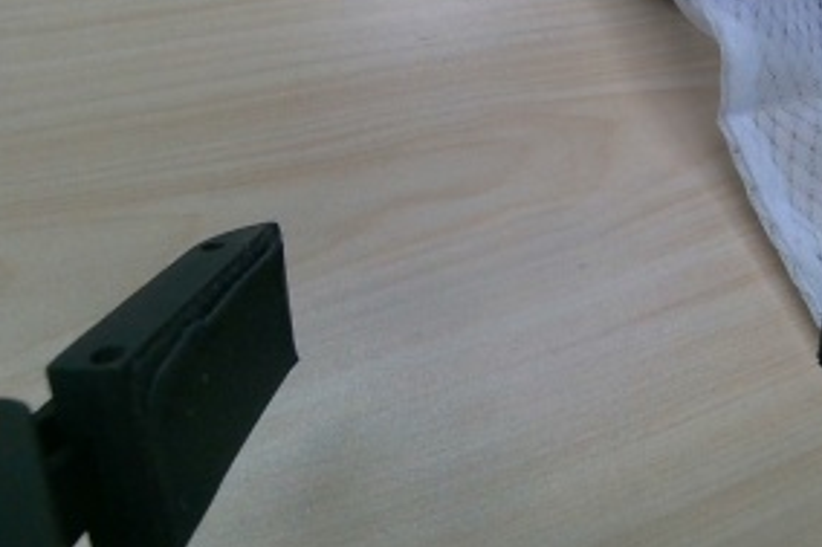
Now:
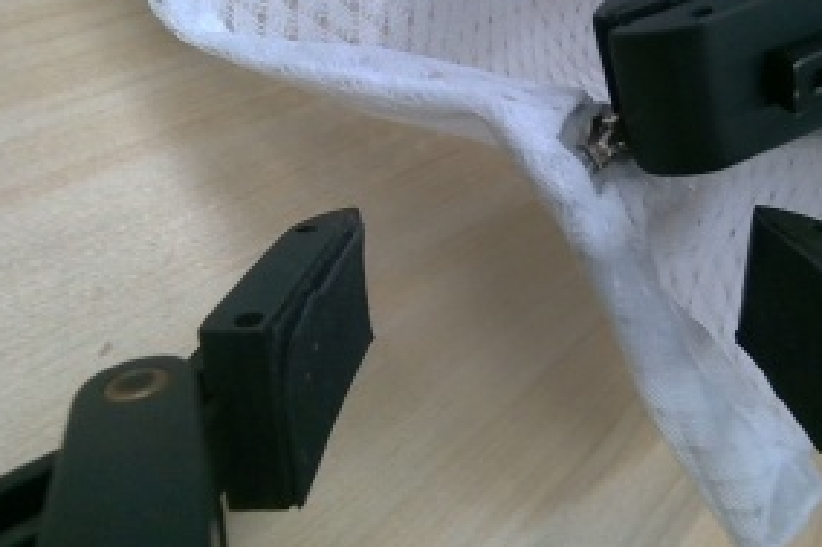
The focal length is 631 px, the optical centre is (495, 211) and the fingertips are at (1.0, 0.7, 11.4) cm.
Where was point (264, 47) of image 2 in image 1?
[811, 217]
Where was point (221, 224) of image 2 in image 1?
[799, 336]
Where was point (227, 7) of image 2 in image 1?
[789, 191]
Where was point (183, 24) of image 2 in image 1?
[766, 205]
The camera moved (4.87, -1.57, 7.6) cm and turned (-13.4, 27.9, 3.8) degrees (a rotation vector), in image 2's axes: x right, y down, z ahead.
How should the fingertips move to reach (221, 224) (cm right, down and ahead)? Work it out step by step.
Same point in image 1: (799, 336)
Lens distortion: small
Without the rotation = (799, 336) rotated by (13.4, -27.9, -3.8) degrees = (470, 171)
Parallax in x = 470 - 221 = 249 px
Pixels from centre = 470 - 495 = -25 px
Depth = (focal length * move right - pixels from centre * move ahead) / parallax = (631 * 4.87 - (-25) * 7.6) / 249 = (3072.97 - (-190)) / 249 = 3262.97 / 249 = 13.1 cm
Right of the camera = (x - centre x) * depth / focal length = (221 - 495) * 13.1 / 631 = -5.7 cm
Down from the camera = (y - centre y) * depth / focal length = (224 - 211) * 13.1 / 631 = 0.3 cm
Offset = (right, down, depth) - fingertips = (-5.7, 0.3, 13.1) - (1.0, 0.7, 11.4) = (-6.7, -0.4, 1.7) cm
Between the fingers? no
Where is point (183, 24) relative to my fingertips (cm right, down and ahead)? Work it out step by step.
Same point in image 1: (766, 205)
Lens distortion: small
Without the rotation = (766, 205) rotated by (13.4, -27.9, -3.8) degrees = (440, 51)
Parallax in x = 440 - 183 = 257 px
Pixels from centre = 440 - 495 = -55 px
Depth = (focal length * move right - pixels from centre * move ahead) / parallax = (631 * 4.87 - (-55) * 7.6) / 257 = (3072.97 - (-418)) / 257 = 3490.97 / 257 = 13.6 cm
Right of the camera = (x - centre x) * depth / focal length = (183 - 495) * 13.6 / 631 = -6.7 cm
Down from the camera = (y - centre y) * depth / focal length = (24 - 211) * 13.6 / 631 = -4.0 cm
Offset = (right, down, depth) - fingertips = (-6.7, -4.0, 13.6) - (1.0, 0.7, 11.4) = (-7.7, -4.7, 2.2) cm
Between the fingers? no
